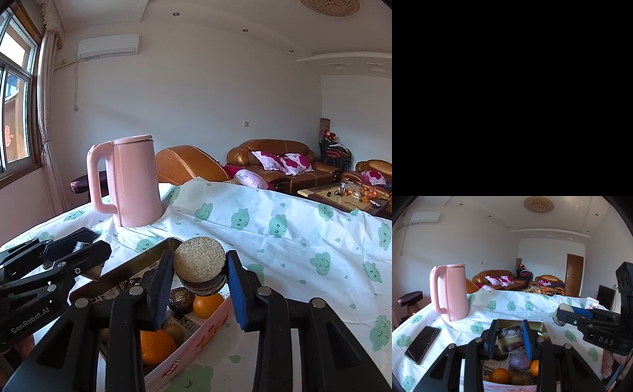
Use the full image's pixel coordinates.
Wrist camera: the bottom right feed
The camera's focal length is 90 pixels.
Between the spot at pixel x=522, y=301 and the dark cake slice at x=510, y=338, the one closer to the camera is the dark cake slice at x=510, y=338.
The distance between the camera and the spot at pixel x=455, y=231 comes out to 1.6 m.
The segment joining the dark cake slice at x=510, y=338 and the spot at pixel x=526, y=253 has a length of 5.1 m.
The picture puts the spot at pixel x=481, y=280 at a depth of 2.5 m.
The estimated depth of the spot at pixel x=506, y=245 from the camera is 3.7 m.
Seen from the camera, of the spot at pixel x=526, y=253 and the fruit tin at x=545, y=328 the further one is the spot at pixel x=526, y=253.
